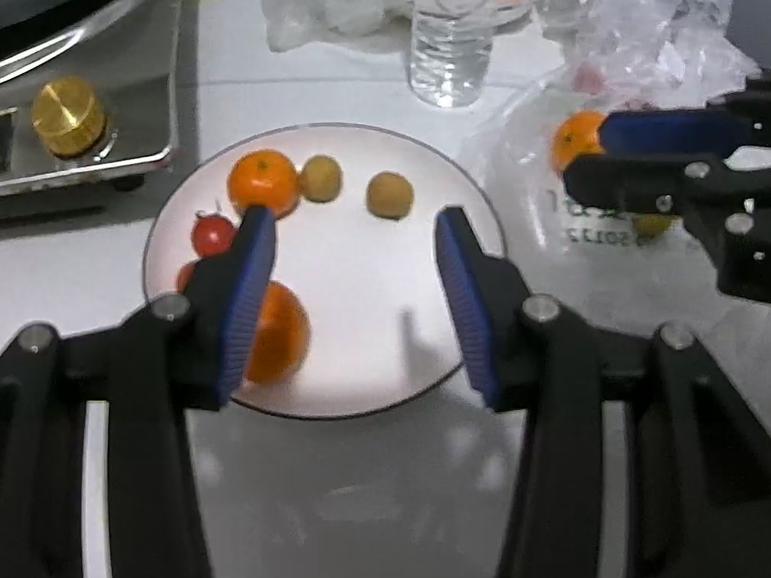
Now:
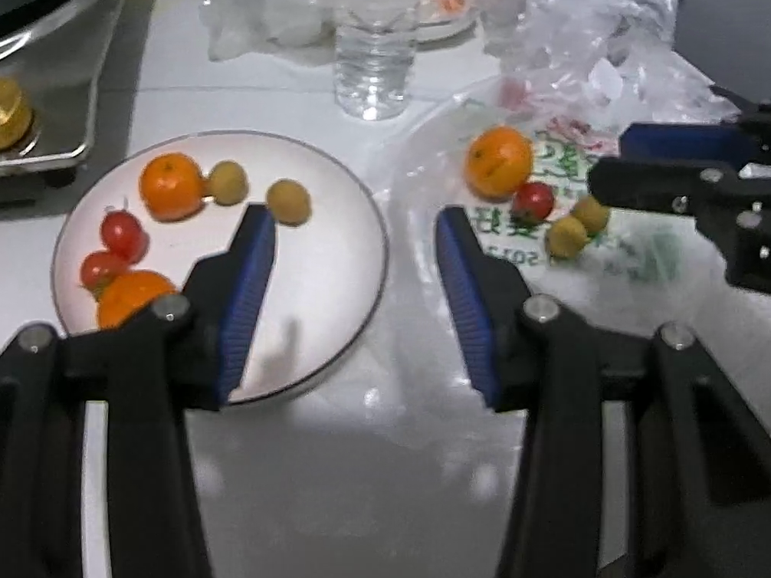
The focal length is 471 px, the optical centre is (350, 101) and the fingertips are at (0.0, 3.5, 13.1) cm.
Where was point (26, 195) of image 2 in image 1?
[92, 202]
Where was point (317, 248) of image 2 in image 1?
[419, 240]
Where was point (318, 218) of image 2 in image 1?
[418, 209]
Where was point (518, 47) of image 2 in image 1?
[591, 32]
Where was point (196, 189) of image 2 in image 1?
[293, 187]
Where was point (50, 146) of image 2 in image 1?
[128, 149]
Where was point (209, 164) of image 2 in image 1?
[301, 160]
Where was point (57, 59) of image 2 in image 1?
[116, 56]
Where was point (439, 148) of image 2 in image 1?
[536, 133]
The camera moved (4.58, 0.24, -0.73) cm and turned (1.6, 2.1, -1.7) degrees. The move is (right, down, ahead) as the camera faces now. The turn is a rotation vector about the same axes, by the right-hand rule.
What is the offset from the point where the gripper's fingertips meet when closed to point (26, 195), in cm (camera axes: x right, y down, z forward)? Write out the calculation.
Match in image 1: (92, 202)
Lens distortion: too large to triangulate
Estimated depth: about 26.5 cm
Right of the camera: about -22.5 cm
Down from the camera: about 6.5 cm
Offset = (right, down, depth) - fingertips = (-22.5, 6.5, 26.5) - (0.0, 3.5, 13.1) = (-22.5, 3.0, 13.4) cm
Would the fingertips close on that exact spot? no
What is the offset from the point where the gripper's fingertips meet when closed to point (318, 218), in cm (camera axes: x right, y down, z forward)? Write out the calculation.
Match in image 1: (418, 209)
Lens distortion: small
Without the rotation = (418, 209) rotated by (-1.6, -2.1, 1.7) degrees = (397, 224)
Parallax in x = 397 - 318 = 79 px
Pixels from centre = 397 - 350 = 47 px
Depth = (focal length * move right - pixels from centre * move ahead) / parallax = (471 * 4.58 - 47 * (-0.73)) / 79 = (2157.18 - (-34.31)) / 79 = 2191.49 / 79 = 27.7 cm
Right of the camera = (x - centre x) * depth / focal length = (318 - 350) * 27.7 / 471 = -1.9 cm
Down from the camera = (y - centre y) * depth / focal length = (218 - 101) * 27.7 / 471 = 6.9 cm
Offset = (right, down, depth) - fingertips = (-1.9, 6.9, 27.7) - (0.0, 3.5, 13.1) = (-1.9, 3.4, 14.6) cm
Would the fingertips close on that exact spot? no
